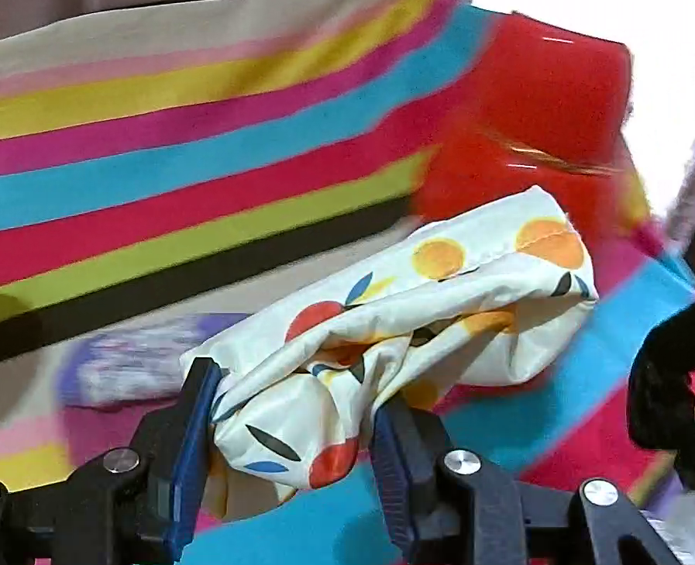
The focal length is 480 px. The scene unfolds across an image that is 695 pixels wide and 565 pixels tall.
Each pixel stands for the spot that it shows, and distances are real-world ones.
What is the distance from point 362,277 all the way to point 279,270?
28.0 cm

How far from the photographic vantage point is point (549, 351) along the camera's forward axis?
0.112 meters

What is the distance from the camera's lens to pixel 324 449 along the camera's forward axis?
0.096m

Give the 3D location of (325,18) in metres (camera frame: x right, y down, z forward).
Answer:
(-0.021, -0.333, 0.540)

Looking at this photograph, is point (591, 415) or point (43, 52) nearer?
point (591, 415)

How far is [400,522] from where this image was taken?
7.5cm

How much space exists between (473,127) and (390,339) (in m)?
0.167

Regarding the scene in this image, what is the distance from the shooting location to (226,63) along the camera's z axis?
0.495m

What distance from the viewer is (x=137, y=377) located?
248 millimetres

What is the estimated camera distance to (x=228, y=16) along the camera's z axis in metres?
0.479

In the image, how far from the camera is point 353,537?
0.777ft

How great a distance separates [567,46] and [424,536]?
0.708 feet

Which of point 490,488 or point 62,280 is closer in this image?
point 490,488

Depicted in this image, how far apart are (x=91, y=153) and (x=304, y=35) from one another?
0.296 metres

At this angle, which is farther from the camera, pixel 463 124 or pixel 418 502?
pixel 463 124

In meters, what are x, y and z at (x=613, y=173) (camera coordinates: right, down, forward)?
(0.138, -0.052, 0.213)

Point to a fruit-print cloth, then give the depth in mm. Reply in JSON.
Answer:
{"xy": [397, 314], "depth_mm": 102}

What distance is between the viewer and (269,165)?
0.484 metres
